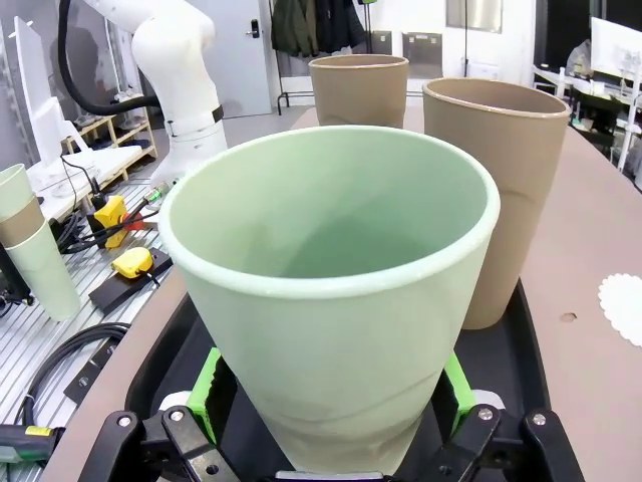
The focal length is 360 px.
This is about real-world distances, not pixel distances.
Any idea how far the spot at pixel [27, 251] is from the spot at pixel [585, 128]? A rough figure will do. roughly 297 cm
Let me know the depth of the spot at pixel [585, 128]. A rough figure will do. roughly 203 cm
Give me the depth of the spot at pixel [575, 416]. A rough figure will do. roughly 18 cm
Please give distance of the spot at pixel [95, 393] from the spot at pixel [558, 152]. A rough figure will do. roughly 33 cm
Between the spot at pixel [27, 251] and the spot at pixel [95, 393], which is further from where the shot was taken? the spot at pixel [27, 251]
